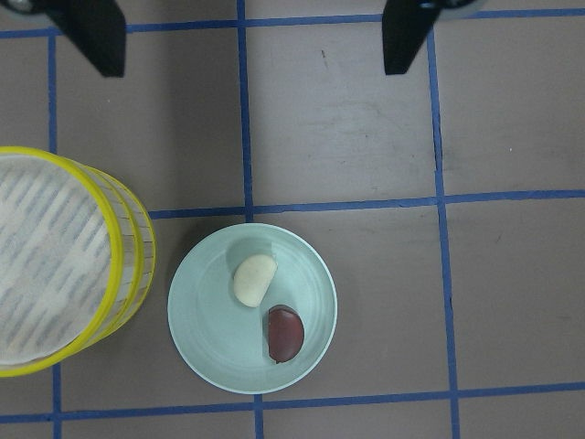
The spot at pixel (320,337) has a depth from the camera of 505 millimetres.
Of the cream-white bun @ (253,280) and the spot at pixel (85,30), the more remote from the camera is the cream-white bun @ (253,280).
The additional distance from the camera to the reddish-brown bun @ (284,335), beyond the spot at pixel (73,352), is 87 millimetres.
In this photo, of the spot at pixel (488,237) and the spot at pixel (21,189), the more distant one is the spot at pixel (488,237).
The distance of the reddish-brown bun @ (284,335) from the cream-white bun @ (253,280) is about 71 millimetres.
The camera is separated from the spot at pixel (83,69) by 531 millimetres.
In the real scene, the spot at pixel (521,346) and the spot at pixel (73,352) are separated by 509 millimetres, point to point.
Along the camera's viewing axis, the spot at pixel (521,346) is 524 millimetres out.
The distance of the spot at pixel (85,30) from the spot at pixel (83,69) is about 480 millimetres.
